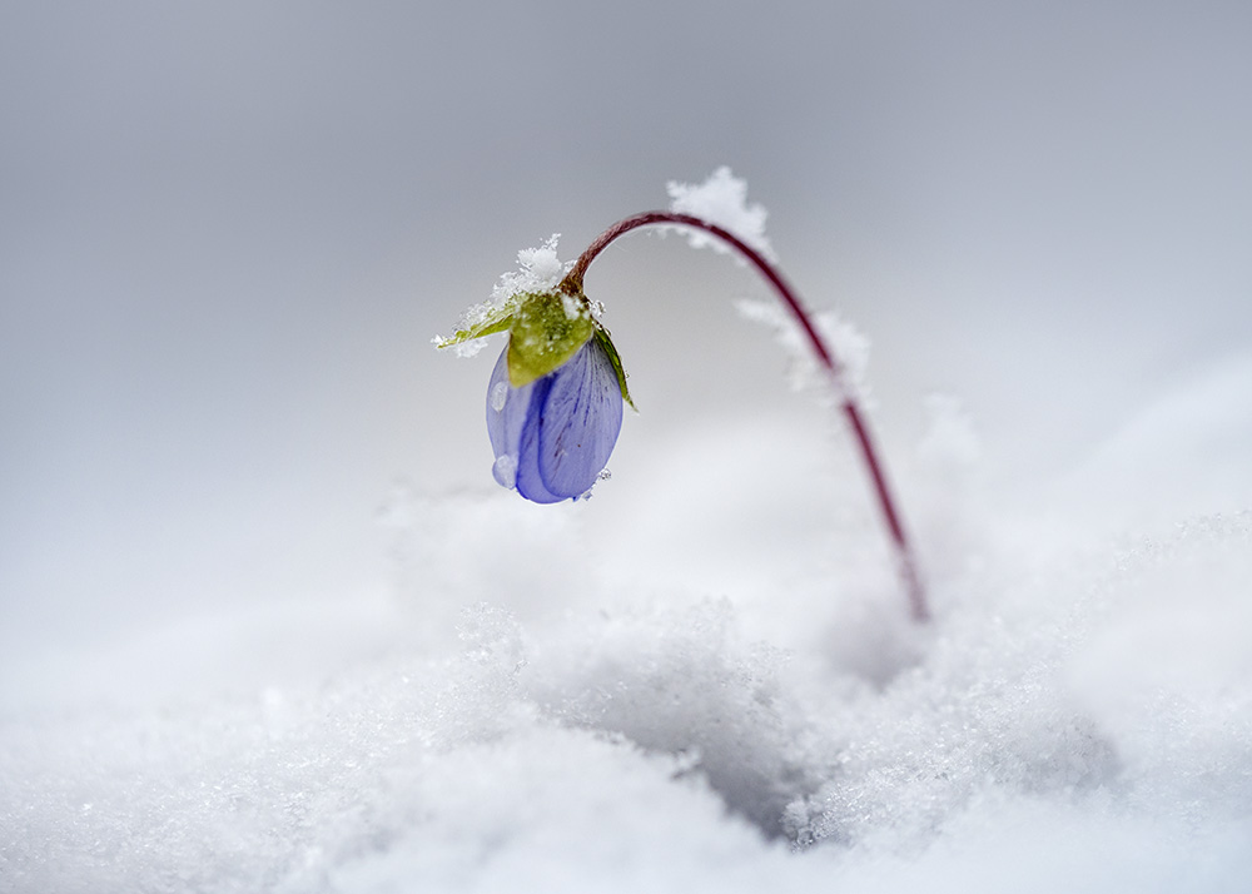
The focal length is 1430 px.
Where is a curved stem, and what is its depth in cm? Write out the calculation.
Pixel: (823, 358)
Edge pixels: (650, 212), (928, 617)
Size in pixels = √((928 - 650)² + (617 - 212)²) = 491 px
True size ≈ 3.9 cm
Distance from the camera = focal length × true size / size in pixels = 1430 × 3.9 / 491 = 11.4 cm
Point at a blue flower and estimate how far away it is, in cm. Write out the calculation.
Pixel: (555, 425)
Edge pixels: (515, 486), (605, 348)
Size in pixels = √((605 - 515)² + (486 - 348)²) = 165 px
True size ≈ 1.1 cm
Distance from the camera = focal length × true size / size in pixels = 1430 × 1.1 / 165 = 9.5 cm
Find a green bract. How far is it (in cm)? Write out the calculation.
Pixel: (542, 333)
Edge pixels: (437, 338), (615, 348)
Size in pixels = √((615 - 437)² + (348 - 338)²) = 178 px
True size ≈ 1.2 cm
Distance from the camera = focal length × true size / size in pixels = 1430 × 1.2 / 178 = 9.6 cm
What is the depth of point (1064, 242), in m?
0.151
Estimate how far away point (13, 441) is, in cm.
14.0
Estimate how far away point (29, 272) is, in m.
0.147
